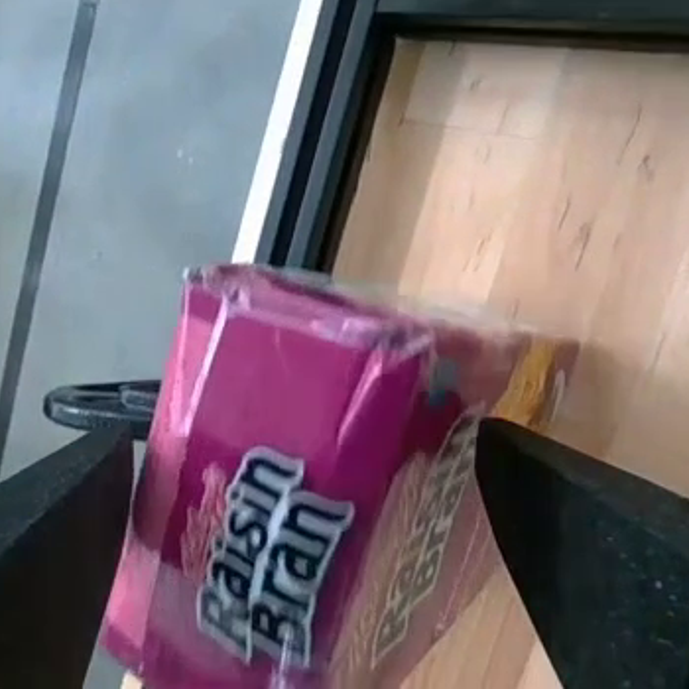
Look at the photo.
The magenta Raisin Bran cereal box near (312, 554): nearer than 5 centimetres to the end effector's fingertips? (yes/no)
Yes
